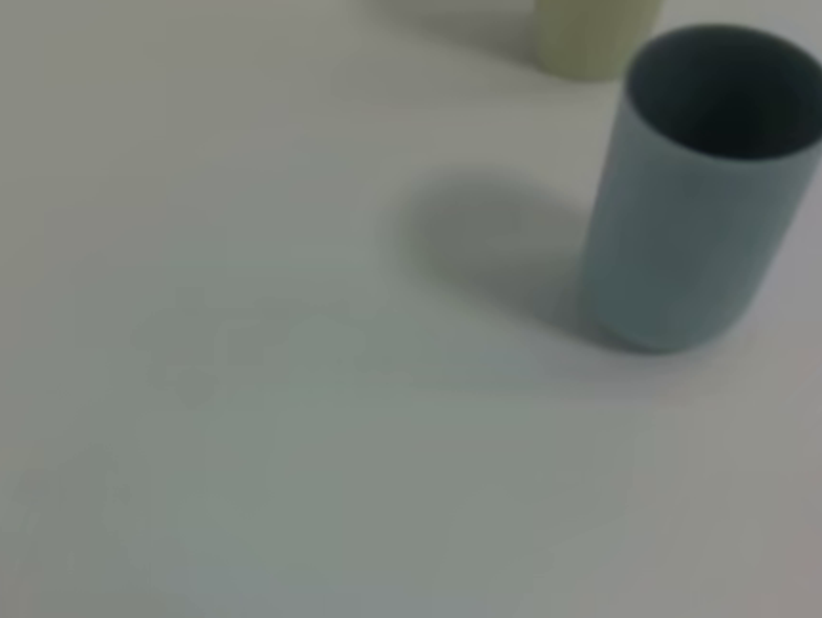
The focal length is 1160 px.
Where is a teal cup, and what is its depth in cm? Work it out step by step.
Position in the image: (729, 115)
Edges: (622, 338), (763, 33)
Apparent size = √((763 - 622)² + (338 - 33)²) = 336 px
Physical size ≈ 11.6 cm
Depth = focal length × physical size / apparent size = 1160 × 11.6 / 336 = 40.0 cm
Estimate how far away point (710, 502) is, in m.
0.41
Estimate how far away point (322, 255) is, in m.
0.49
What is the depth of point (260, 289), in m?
0.47
